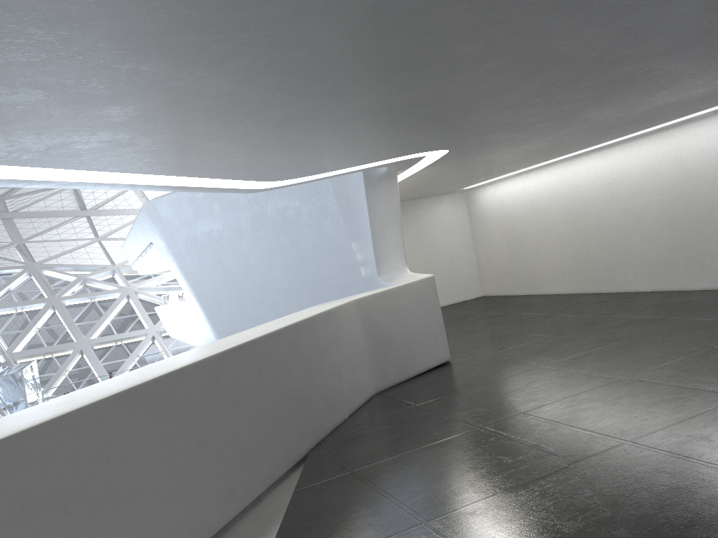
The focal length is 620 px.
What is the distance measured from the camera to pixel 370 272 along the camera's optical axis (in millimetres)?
14919

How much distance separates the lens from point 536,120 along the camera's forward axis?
31.5 feet

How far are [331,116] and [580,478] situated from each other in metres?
4.21

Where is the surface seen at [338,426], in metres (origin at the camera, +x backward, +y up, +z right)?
(-9.08, -2.30, -0.30)

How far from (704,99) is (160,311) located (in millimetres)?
30280

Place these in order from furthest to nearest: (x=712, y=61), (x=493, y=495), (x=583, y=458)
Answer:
(x=712, y=61), (x=583, y=458), (x=493, y=495)

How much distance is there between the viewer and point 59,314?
4559 cm

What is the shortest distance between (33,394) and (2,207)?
59.0ft

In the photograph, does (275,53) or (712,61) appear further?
(712,61)

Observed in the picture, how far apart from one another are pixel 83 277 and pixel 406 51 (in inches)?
1868

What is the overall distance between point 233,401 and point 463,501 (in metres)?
2.67

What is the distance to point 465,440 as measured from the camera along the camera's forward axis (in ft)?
24.0

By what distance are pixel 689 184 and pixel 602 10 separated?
10736 mm

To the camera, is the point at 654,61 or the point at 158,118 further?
the point at 654,61

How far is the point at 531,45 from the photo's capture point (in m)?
5.54

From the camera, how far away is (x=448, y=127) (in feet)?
28.6

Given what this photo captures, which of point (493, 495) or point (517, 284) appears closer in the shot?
point (493, 495)

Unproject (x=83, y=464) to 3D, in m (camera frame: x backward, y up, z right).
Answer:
(-4.83, -1.52, -2.14)

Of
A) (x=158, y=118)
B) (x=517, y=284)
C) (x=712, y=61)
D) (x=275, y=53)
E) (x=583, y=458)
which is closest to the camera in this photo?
(x=275, y=53)

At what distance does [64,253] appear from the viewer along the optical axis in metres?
48.0

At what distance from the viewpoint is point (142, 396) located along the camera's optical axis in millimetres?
5548

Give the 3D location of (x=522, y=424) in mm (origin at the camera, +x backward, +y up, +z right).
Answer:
(-7509, -1875, 1977)

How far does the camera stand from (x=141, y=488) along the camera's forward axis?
5346mm
